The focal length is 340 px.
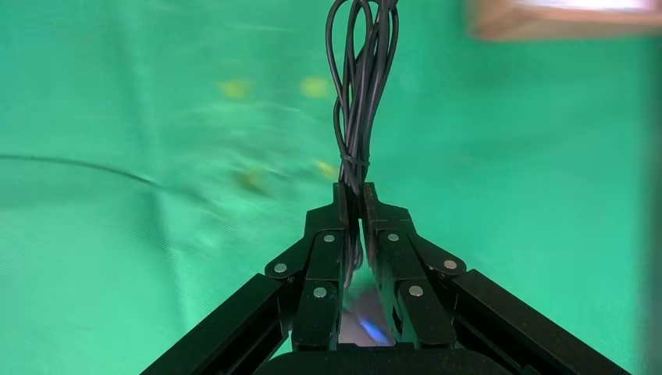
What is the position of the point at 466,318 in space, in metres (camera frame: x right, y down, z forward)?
(0.037, 0.035, 0.094)

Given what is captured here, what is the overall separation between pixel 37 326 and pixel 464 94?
347 mm

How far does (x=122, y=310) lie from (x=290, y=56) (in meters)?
0.207

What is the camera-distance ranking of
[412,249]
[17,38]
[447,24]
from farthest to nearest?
[447,24] → [17,38] → [412,249]

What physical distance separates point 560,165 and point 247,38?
30.0 cm

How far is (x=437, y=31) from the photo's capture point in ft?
0.882

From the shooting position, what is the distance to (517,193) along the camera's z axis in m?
0.313

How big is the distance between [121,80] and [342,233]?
0.592 feet

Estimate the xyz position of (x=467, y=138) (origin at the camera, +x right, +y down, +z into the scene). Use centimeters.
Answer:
(11.4, -4.5, 29.0)

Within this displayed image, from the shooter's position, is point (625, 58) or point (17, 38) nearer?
point (17, 38)

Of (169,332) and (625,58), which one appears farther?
(625,58)

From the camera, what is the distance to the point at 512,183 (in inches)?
12.23

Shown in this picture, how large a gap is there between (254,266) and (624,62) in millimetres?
390

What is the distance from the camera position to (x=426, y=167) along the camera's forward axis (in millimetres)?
282

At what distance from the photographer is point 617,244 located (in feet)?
1.142

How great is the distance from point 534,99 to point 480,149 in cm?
7.1

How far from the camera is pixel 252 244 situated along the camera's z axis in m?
0.248

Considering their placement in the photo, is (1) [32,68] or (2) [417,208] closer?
(1) [32,68]

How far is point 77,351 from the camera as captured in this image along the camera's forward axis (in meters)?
0.222

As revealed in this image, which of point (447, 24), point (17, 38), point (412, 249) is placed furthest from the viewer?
point (447, 24)

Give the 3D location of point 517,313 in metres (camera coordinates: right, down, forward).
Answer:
(0.045, 0.030, 0.083)

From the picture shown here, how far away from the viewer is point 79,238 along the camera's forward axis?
0.699 feet

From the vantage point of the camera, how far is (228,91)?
0.746ft
